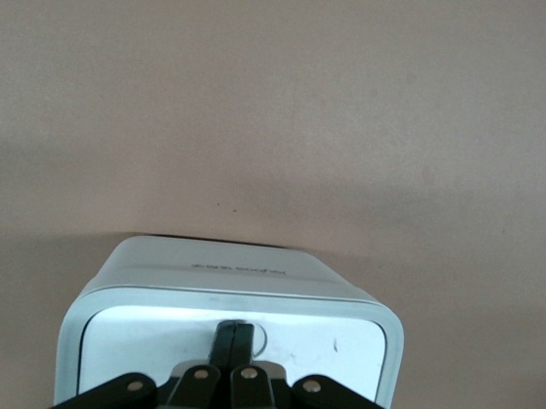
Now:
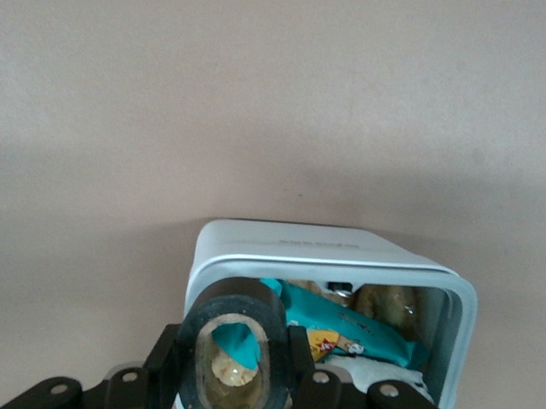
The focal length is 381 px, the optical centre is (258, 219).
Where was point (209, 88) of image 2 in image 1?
[132, 87]
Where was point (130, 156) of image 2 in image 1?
[37, 159]
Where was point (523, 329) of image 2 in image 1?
[471, 357]
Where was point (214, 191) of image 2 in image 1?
[137, 203]
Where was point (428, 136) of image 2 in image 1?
[375, 151]
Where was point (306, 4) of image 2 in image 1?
[245, 0]
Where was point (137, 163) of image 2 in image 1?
[46, 169]
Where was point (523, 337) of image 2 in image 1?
[471, 365]
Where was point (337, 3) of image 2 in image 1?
[278, 1]
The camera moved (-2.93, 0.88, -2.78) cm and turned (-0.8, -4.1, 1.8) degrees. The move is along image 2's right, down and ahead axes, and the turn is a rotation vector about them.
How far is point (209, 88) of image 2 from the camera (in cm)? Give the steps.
Same point in image 1: (132, 87)
Lens distortion: small
Without the rotation = (132, 87) rotated by (0.8, 4.1, -1.8) degrees = (157, 87)
Shift in x = 157 - 209 = -52 px
Pixels from centre = 157 - 258 = -101 px
Depth = (focal length * move right - pixels from centre * move ahead) / shift = (381 * (-2.93) - (-101) * (-2.78)) / (-52) = (-1116.33 - 280.78) / (-52) = -1397.11 / (-52) = 26.9 cm
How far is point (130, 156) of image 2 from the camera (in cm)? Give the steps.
Same point in image 1: (37, 159)
Lens distortion: small
Without the rotation = (37, 159) rotated by (0.8, 4.1, -1.8) degrees = (70, 162)
Shift in x = 70 - 130 = -60 px
Pixels from centre = 70 - 258 = -188 px
Depth = (focal length * move right - pixels from centre * move ahead) / shift = (381 * (-2.93) - (-188) * (-2.78)) / (-60) = (-1116.33 - 522.64) / (-60) = -1638.97 / (-60) = 27.3 cm
